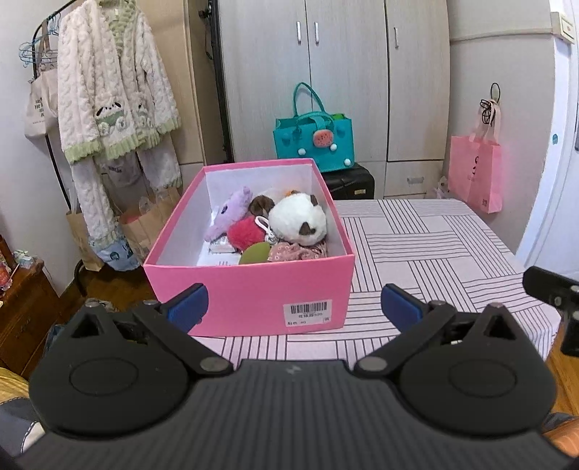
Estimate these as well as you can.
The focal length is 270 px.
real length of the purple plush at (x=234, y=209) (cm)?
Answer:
10.5 centimeters
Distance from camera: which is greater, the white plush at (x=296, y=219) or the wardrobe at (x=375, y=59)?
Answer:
the wardrobe
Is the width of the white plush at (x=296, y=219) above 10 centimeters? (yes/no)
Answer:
no
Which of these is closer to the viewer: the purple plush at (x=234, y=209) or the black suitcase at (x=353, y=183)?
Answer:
the purple plush
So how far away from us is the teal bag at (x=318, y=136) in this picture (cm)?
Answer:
93.1 centimeters
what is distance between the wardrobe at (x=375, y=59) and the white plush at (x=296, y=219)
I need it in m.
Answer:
0.996 meters
